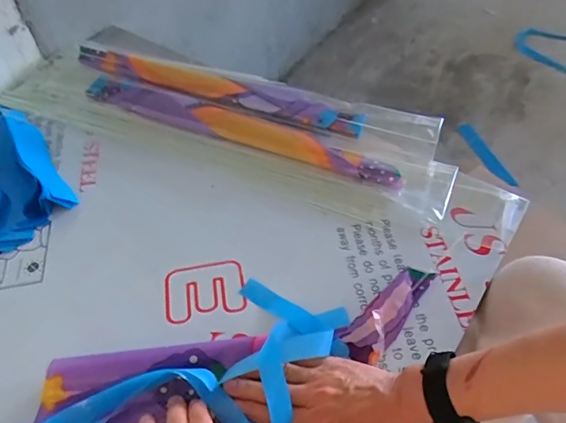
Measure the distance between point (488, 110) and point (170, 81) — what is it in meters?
0.93

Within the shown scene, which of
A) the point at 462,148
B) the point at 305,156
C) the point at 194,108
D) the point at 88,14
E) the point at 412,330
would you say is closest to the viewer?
the point at 412,330

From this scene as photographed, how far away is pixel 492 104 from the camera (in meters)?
1.31

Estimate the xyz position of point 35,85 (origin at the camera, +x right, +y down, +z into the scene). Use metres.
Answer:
(-0.417, -0.213, 0.791)

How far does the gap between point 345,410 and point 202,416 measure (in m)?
0.13

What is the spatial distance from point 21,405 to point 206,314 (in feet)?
0.70

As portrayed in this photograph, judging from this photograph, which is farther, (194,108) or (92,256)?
(194,108)

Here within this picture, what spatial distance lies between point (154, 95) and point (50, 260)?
30.3 centimetres

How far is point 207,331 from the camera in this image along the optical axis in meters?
0.52

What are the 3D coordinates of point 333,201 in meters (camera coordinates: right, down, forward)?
(0.066, -0.013, 0.603)

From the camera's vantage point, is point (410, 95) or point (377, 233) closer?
point (377, 233)

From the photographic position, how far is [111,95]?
0.75m

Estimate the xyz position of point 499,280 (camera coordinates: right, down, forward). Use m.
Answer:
(0.237, 0.076, 0.512)

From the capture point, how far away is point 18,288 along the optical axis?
56.2 centimetres

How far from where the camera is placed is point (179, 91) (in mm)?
742

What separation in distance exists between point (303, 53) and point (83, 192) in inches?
38.50

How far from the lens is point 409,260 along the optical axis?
547 millimetres

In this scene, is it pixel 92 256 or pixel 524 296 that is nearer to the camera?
pixel 524 296

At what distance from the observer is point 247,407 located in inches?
17.81

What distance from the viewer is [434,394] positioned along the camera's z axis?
39.1 cm

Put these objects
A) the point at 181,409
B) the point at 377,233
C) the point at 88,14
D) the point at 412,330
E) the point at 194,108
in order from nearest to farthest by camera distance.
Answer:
the point at 181,409 → the point at 412,330 → the point at 377,233 → the point at 194,108 → the point at 88,14

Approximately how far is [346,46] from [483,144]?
559mm

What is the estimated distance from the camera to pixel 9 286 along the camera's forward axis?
0.56 metres
